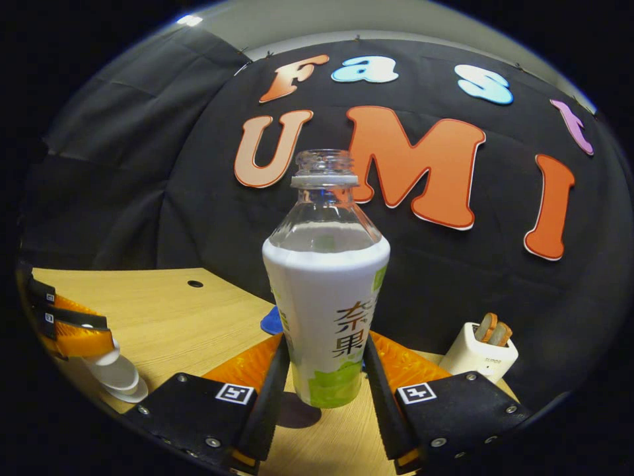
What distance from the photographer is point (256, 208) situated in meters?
0.587

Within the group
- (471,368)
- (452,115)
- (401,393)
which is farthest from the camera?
(452,115)

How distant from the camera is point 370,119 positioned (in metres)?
0.442

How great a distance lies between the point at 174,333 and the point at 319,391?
34.0cm

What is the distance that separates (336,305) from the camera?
0.082 m

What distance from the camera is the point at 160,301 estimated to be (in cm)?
38.7

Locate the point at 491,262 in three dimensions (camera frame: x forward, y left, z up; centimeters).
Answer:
(33.4, -36.5, -5.6)

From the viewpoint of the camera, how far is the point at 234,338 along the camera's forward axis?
352mm

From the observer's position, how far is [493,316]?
26.7 centimetres

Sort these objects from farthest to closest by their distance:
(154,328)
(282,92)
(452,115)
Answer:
(282,92) > (452,115) > (154,328)

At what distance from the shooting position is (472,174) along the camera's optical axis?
34.6 centimetres

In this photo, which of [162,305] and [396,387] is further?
[162,305]

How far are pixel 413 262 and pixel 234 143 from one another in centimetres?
68.2

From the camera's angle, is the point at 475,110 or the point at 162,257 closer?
the point at 475,110

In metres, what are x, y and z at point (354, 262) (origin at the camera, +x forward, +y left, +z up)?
(0.077, -0.014, -0.010)

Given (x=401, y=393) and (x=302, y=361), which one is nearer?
(x=401, y=393)

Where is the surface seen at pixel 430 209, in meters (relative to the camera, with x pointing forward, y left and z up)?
(0.391, -0.232, 0.067)

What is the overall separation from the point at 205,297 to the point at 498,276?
718 mm

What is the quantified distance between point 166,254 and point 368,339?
35.86 inches

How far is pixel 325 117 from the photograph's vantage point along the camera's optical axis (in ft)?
1.641

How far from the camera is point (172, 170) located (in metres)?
0.751

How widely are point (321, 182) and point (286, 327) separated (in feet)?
0.270

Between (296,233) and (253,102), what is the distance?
821mm
